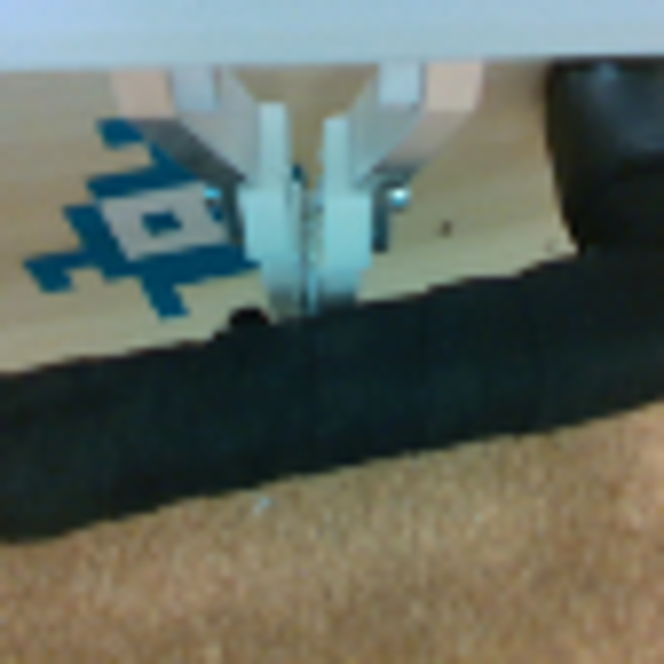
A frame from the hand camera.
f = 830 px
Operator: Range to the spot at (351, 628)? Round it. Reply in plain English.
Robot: From the viewpoint of this photo, the spot at (351, 628) is 11 inches away.
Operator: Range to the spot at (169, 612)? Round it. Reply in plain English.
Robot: From the viewpoint of this photo, the spot at (169, 612) is 11 inches away.
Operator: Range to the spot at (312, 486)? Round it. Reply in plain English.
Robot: From the viewpoint of this photo, the spot at (312, 486) is 12 inches away.
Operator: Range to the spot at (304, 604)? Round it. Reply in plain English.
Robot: From the viewpoint of this photo, the spot at (304, 604) is 11 inches away.
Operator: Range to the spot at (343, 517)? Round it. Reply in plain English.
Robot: From the viewpoint of this photo, the spot at (343, 517) is 11 inches away.
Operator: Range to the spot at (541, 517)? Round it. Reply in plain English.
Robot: From the viewpoint of this photo, the spot at (541, 517) is 11 inches away.
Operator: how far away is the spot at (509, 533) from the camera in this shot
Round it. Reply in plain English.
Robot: The depth of the spot at (509, 533) is 11 inches.
